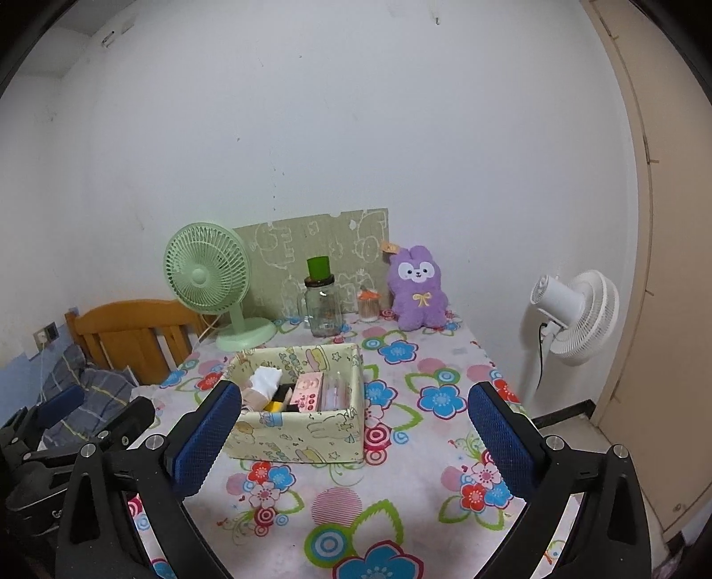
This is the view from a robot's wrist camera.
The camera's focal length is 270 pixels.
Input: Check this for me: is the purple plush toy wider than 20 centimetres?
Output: Nope
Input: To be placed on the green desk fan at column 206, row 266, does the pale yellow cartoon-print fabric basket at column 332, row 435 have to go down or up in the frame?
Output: up
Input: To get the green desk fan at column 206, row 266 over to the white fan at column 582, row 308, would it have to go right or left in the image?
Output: right
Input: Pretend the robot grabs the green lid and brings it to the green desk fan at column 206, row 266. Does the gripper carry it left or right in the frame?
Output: left
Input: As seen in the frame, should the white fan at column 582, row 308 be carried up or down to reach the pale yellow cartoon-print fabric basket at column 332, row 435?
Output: down
